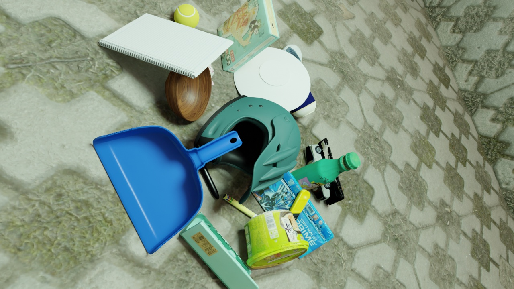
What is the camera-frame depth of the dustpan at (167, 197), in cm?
71.9
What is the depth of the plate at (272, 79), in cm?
106.3
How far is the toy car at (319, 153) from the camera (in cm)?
109.8
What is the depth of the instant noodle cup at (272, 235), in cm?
84.8
